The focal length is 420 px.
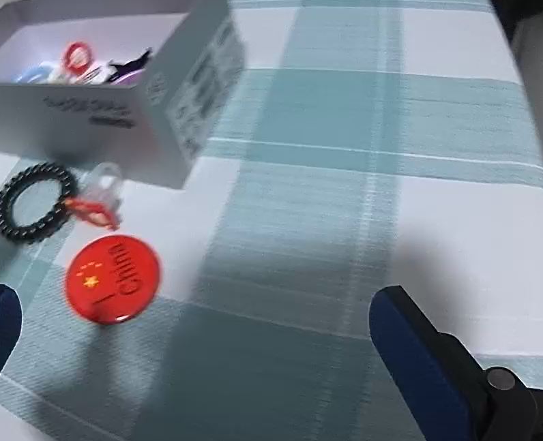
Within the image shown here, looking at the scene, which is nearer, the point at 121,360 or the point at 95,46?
the point at 121,360

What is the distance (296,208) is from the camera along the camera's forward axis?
0.592 feet

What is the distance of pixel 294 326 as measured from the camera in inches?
5.98

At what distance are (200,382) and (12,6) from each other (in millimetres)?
289

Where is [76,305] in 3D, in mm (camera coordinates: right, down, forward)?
(-79, 37, 158)

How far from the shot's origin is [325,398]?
0.443 feet

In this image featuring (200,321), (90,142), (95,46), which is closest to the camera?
(200,321)

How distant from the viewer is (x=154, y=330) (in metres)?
0.16

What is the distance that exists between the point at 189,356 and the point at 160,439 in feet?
0.11

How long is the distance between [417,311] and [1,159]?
25.2cm

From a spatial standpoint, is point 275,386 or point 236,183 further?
point 236,183

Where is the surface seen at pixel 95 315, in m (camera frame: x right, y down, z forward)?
(-0.069, 0.040, 0.156)

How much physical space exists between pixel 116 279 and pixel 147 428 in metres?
0.06

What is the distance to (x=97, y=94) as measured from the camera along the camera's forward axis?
151 mm

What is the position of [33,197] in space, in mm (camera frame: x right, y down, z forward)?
(-130, -10, 205)

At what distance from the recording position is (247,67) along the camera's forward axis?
0.24 metres

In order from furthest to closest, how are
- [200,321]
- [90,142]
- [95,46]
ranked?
[95,46]
[90,142]
[200,321]

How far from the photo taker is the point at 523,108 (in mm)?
189

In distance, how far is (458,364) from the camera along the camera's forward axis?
0.08 metres

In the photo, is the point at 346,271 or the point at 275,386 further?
the point at 346,271

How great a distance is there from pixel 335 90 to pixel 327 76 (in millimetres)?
14

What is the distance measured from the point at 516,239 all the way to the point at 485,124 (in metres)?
0.07

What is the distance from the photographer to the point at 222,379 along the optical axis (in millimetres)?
144
